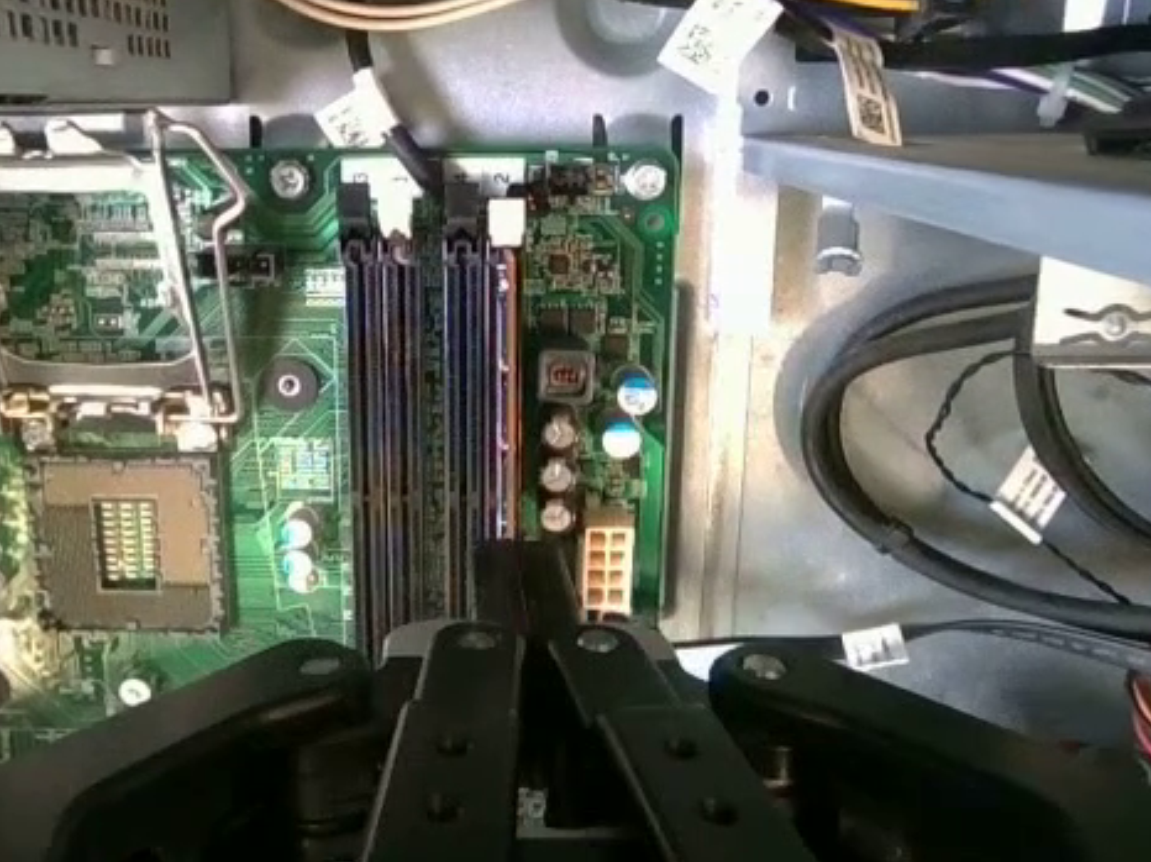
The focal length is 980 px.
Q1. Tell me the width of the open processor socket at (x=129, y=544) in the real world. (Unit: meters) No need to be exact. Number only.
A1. 0.04

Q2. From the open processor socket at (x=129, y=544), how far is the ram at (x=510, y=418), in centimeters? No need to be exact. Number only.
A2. 9

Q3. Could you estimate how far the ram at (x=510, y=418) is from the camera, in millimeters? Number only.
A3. 195

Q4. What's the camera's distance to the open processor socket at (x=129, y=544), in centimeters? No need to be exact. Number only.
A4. 22

